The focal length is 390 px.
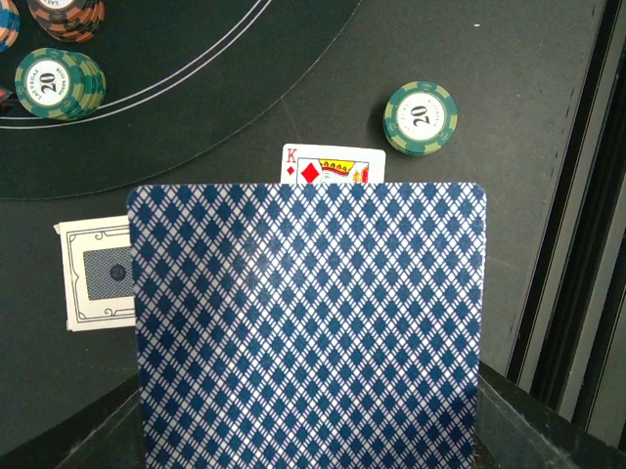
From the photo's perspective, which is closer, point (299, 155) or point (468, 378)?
point (468, 378)

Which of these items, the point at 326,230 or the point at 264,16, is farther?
the point at 264,16

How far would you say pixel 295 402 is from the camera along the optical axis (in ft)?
0.234

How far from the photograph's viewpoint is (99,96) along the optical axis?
0.753 ft

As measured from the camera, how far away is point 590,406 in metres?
0.227

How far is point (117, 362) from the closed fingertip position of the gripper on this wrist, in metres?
0.196

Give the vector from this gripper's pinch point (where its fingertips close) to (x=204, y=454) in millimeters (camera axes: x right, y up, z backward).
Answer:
(-20, -7, 26)

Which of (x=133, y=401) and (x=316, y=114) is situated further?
(x=316, y=114)

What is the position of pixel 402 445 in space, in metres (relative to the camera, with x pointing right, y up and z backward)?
(0.017, -0.039, -0.072)

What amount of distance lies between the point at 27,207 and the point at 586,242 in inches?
13.59

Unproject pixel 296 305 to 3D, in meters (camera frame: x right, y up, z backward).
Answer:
(-0.003, -0.012, -0.067)

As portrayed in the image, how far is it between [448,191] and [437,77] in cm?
19.1

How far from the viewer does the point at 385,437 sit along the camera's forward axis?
71 millimetres

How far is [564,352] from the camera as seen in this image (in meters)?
0.229

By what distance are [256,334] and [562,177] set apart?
0.231 m

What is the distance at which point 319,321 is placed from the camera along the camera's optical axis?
68mm

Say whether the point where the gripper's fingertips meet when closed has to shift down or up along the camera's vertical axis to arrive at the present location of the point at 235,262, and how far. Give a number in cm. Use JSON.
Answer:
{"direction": "up", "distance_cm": 2.9}

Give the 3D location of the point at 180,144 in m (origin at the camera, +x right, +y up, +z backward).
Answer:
(-0.082, 0.057, -0.234)

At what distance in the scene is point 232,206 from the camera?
0.064 meters

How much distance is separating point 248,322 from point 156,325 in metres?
0.016

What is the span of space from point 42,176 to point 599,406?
0.368 meters

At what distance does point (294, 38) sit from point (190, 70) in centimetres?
6.7

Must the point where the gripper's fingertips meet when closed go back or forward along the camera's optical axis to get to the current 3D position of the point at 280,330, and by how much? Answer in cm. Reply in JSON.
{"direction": "back", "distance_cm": 2.8}

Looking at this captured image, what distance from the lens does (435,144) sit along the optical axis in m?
0.213

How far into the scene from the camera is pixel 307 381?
0.072 metres
